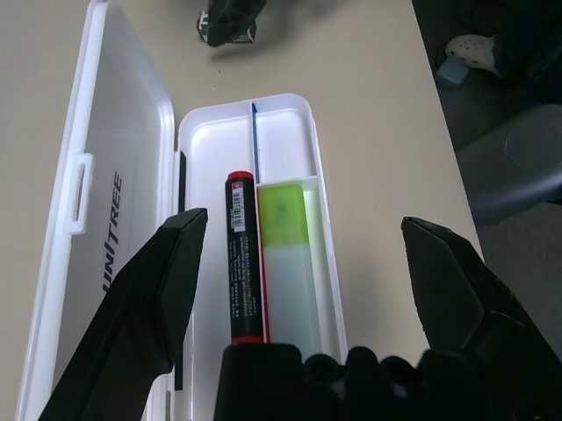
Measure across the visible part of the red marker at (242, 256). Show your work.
Actual span ~ 1.7 cm
Endpoints: (228, 257), (259, 256)
Span in the image = sqrt((259 - 228)**2 + (257 - 256)**2) = 31 px
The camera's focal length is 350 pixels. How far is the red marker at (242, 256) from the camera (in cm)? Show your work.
Depth = focal length * actual span / span in the image = 350 * 1.7 / 31 = 19.2 cm
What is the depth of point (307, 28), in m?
0.26
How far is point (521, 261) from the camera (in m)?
0.87
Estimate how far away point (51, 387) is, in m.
0.10
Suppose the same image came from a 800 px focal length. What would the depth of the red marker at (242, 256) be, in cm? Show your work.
Depth = focal length * actual span / span in the image = 800 * 1.7 / 31 = 43.9 cm
